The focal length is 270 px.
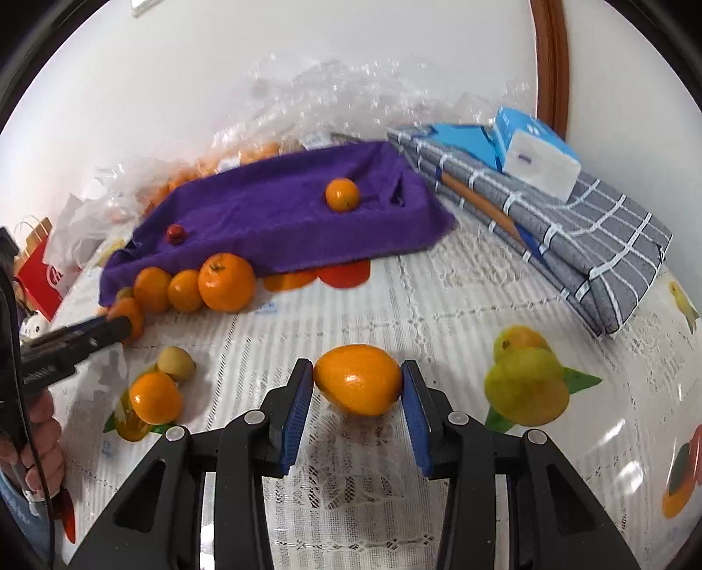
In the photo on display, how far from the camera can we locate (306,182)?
30.8 centimetres

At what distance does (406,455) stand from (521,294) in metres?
0.130

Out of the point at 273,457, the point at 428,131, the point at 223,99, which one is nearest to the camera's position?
the point at 273,457

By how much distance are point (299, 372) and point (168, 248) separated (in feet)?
0.881

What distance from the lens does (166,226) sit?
0.296 metres

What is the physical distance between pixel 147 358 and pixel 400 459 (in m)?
0.193

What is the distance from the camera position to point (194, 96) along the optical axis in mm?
350

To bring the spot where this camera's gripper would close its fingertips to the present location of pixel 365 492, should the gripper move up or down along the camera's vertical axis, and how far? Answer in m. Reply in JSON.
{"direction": "down", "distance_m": 0.048}

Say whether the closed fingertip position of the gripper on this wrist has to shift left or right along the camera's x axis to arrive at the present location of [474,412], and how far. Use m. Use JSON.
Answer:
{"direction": "right", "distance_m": 0.057}

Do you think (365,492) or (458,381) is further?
(458,381)

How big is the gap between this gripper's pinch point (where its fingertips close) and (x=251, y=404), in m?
0.063

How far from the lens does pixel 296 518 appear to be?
88 mm

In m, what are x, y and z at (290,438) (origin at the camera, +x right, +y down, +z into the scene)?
(-0.020, 0.042, 0.072)

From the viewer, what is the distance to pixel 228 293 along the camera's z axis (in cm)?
16.4

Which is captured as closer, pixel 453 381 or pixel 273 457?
pixel 273 457

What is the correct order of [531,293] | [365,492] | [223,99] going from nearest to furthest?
[365,492] → [531,293] → [223,99]

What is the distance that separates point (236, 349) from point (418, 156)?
261mm

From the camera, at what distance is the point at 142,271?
0.587 ft

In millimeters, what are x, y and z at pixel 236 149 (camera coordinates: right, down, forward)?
(-214, -265, 395)

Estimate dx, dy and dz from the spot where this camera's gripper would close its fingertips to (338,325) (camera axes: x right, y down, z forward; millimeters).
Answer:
(-12, -19, 35)

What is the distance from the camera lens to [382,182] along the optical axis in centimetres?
26.0

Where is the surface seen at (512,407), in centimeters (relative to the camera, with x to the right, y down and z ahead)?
(7.8, 5.5, 11.0)

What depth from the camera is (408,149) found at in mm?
275

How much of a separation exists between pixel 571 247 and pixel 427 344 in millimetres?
118

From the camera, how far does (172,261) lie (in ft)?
0.620

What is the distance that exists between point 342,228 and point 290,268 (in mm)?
50

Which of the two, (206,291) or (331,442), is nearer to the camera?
(331,442)
